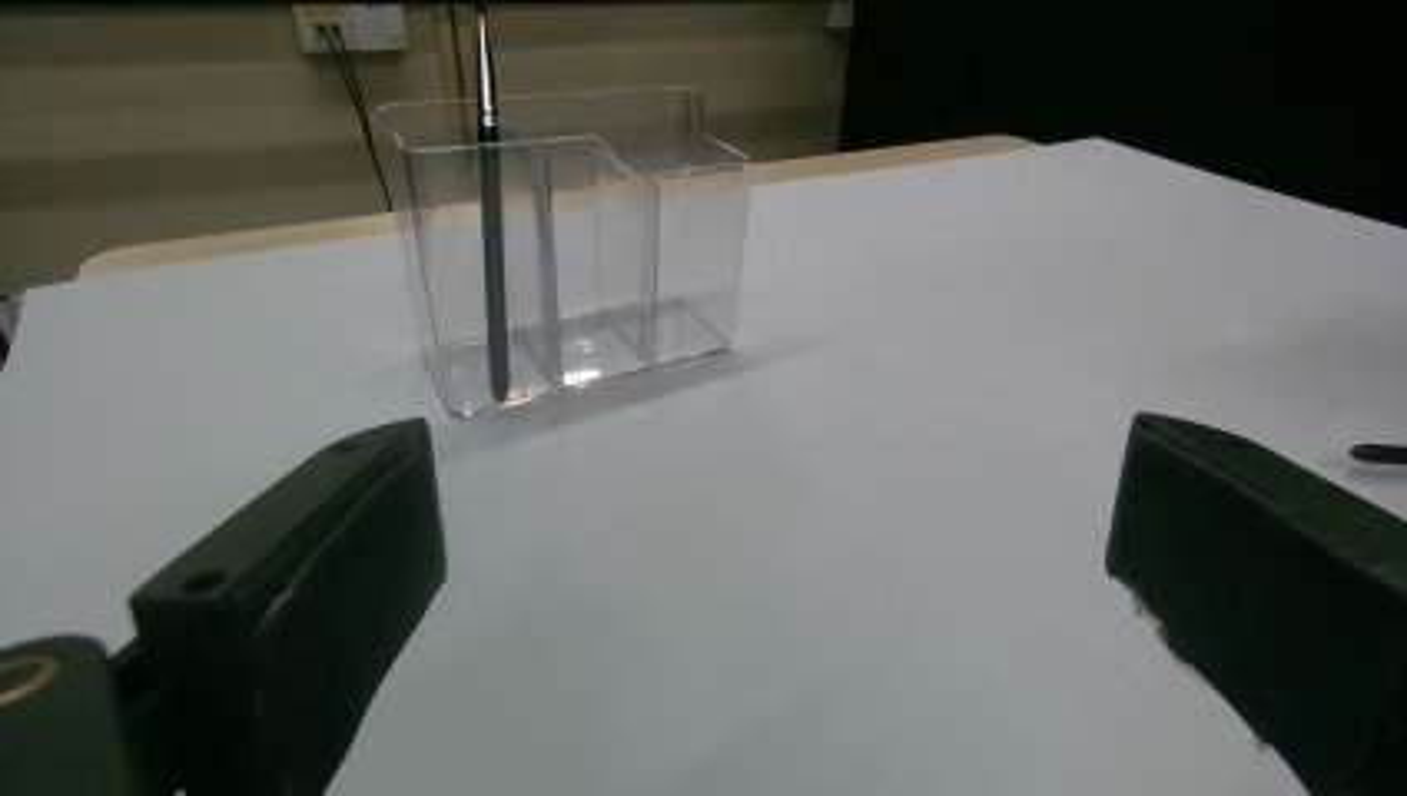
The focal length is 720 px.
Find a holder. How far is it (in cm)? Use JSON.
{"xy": [622, 184], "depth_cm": 25.3}
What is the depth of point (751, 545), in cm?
22.9
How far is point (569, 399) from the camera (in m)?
0.289
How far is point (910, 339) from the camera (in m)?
0.345
